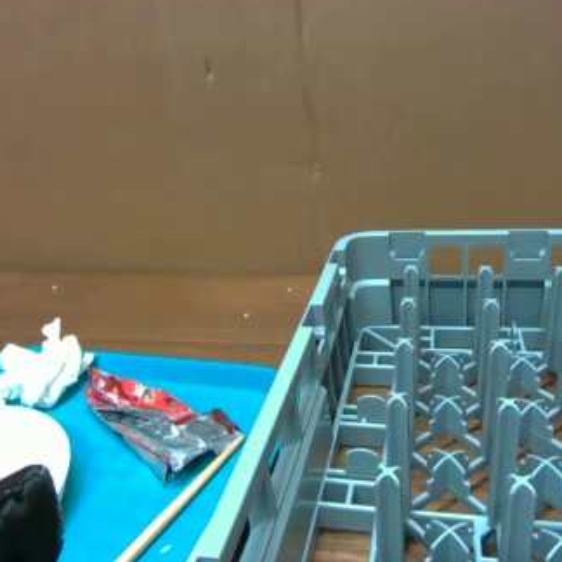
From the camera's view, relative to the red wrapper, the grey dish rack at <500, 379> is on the right.
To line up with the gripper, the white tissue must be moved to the right in this image.
